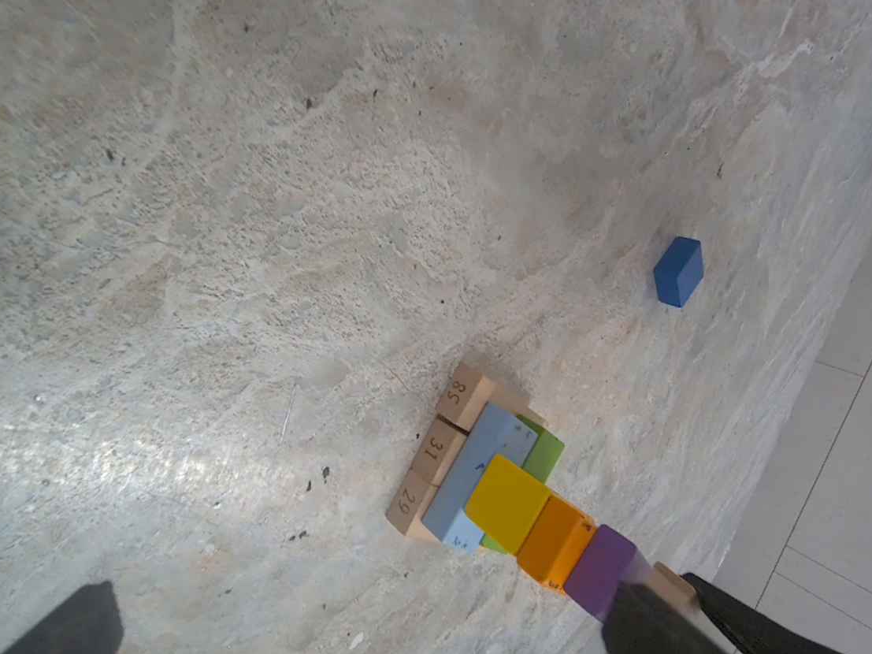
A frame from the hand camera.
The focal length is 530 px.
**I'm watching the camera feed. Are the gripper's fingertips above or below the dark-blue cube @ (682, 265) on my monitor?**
Below

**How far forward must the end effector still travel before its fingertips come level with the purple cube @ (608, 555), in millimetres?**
79

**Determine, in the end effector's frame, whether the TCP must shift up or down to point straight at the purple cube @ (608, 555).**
down

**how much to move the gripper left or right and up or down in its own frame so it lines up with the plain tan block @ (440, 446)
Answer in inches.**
1.5 to the right, then 2.8 down

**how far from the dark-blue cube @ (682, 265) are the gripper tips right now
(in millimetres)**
316

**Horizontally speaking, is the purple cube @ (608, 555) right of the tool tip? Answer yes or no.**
Yes

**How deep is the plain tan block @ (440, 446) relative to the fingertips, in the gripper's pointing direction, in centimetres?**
12.6

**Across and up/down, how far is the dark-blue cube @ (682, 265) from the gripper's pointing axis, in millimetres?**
202 to the right, then 37 down

